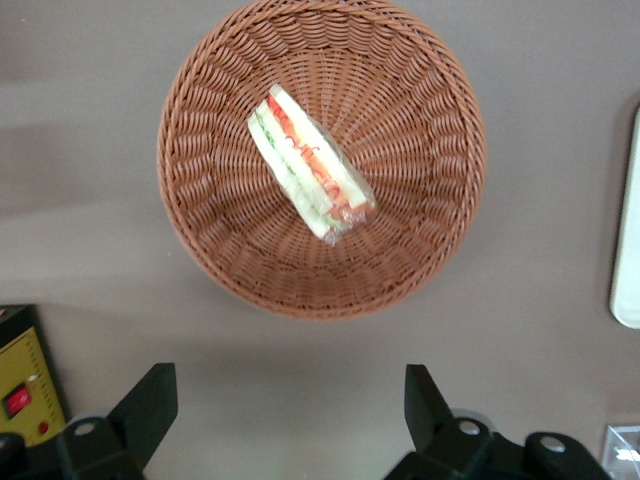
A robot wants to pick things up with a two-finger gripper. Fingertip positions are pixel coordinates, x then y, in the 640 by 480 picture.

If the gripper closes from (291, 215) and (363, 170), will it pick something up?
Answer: Yes

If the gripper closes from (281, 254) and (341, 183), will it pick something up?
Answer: No

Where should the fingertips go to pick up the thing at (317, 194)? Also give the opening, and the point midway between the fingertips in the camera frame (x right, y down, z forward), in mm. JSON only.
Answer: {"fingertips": [[285, 209], [352, 155]], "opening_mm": 67, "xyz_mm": [-3, -48, 302]}

